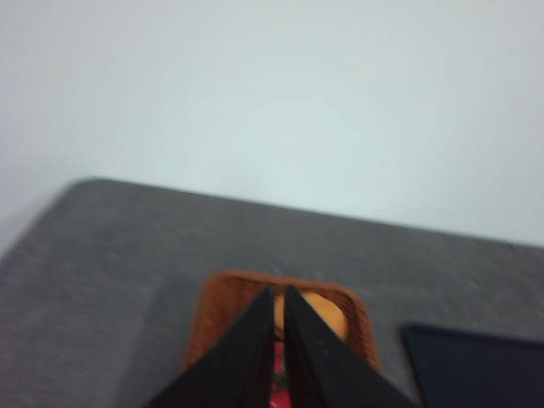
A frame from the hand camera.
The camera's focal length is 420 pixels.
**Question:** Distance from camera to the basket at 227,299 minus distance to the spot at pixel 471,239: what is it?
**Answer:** roughly -32.3 cm

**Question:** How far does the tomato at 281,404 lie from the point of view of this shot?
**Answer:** roughly 36.8 cm

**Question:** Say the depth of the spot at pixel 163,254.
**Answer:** roughly 62.5 cm

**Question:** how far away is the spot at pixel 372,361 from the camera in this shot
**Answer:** roughly 44.2 cm

